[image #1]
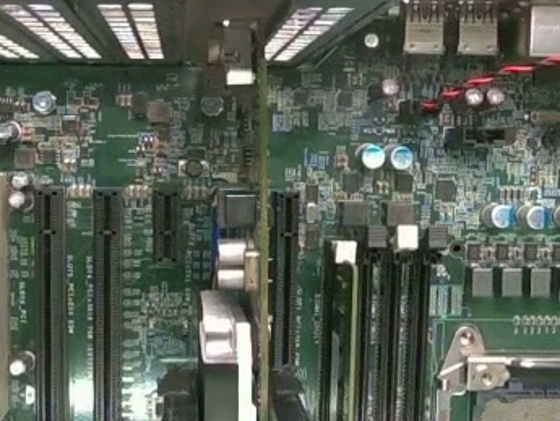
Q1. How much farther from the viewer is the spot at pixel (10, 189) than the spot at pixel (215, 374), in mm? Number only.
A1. 83

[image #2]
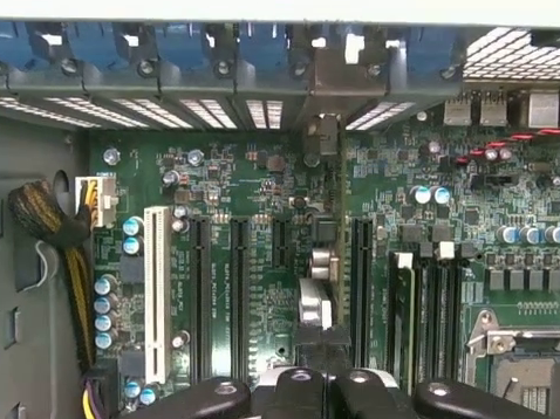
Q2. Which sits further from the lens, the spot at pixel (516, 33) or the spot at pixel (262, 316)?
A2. spot at pixel (262, 316)

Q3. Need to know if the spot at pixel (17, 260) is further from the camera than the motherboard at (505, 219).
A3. no

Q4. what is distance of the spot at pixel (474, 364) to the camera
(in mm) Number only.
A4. 241

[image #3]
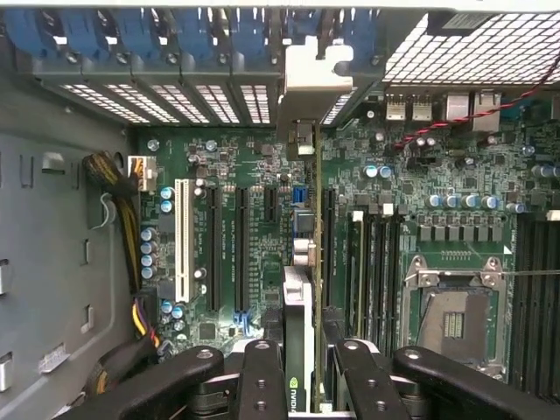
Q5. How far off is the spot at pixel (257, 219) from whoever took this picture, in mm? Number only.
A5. 252

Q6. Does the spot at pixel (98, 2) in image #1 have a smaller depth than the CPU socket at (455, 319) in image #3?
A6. yes

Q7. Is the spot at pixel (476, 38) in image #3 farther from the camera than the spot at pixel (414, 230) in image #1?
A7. no

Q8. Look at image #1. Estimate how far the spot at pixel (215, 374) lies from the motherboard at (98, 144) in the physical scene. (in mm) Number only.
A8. 116

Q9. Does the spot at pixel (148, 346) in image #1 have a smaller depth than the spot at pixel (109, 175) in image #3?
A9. no

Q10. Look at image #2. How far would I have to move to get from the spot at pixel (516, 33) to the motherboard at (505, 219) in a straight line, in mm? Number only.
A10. 126

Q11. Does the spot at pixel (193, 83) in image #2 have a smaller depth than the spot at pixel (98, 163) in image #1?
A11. yes

